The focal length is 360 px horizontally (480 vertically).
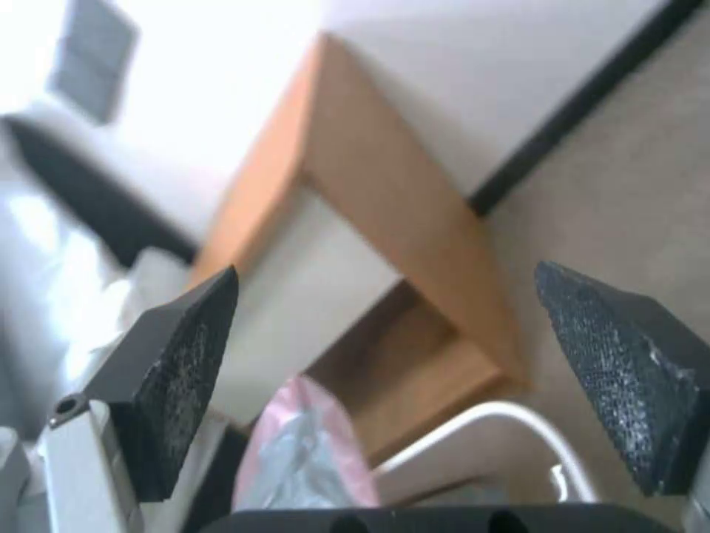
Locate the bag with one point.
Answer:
(302, 451)

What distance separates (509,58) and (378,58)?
0.23 meters

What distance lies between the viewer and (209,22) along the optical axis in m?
0.60

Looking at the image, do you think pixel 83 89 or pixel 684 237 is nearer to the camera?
pixel 684 237

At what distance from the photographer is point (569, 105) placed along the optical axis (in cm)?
66.9

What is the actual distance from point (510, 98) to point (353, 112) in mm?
334

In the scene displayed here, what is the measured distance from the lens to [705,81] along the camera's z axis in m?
0.54

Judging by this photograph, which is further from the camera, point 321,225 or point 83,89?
point 83,89

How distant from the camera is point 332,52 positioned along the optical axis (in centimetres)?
57.2

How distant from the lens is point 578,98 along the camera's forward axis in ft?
2.17

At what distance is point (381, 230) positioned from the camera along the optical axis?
0.42 m

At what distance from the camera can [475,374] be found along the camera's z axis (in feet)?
1.89

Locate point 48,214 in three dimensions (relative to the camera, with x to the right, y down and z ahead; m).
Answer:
(-0.548, -0.071, 0.638)

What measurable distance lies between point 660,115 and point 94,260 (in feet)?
3.26

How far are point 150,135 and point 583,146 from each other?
0.82 m

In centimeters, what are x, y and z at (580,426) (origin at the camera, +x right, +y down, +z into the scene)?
(31.2, 16.4, 48.9)

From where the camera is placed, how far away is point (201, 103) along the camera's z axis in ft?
2.18

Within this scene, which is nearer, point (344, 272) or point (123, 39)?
point (344, 272)
